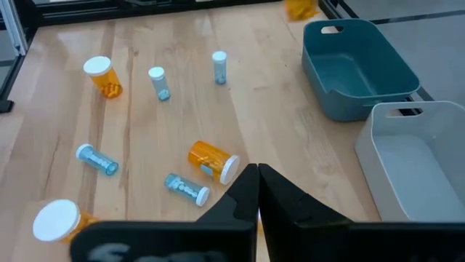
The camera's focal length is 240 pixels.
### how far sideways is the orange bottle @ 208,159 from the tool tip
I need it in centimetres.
left: 4.6

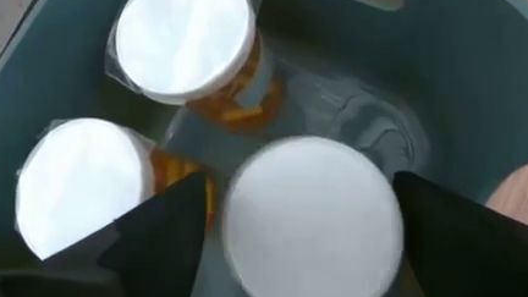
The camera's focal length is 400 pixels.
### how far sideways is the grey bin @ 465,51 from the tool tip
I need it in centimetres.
right: 4.5

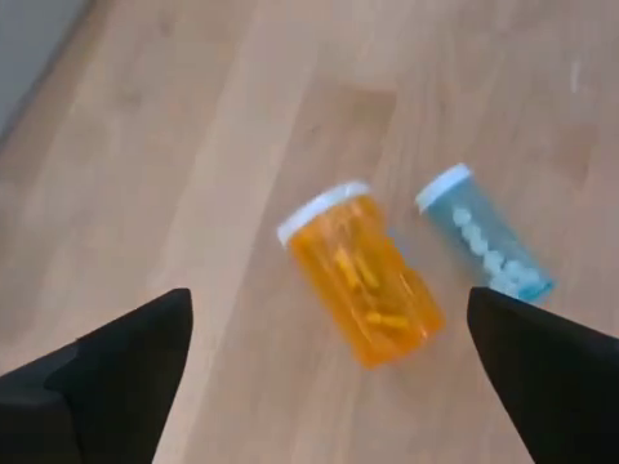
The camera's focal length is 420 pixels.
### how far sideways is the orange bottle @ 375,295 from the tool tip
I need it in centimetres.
right: 2.0

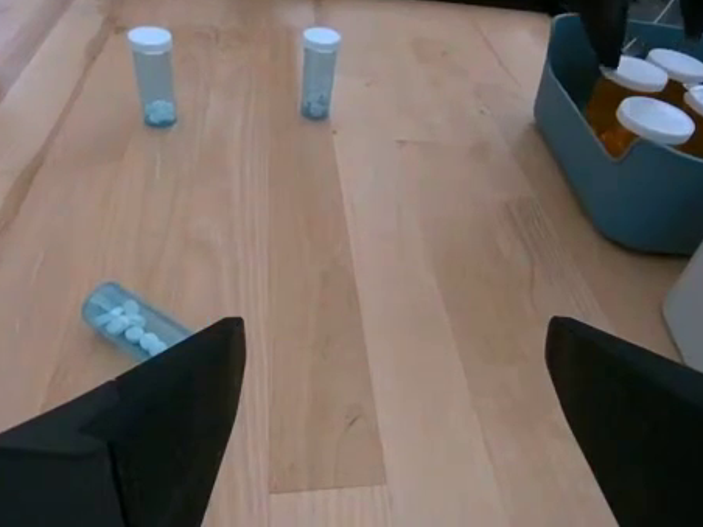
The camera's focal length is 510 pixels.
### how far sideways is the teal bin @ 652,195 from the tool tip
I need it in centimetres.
right: 16.4

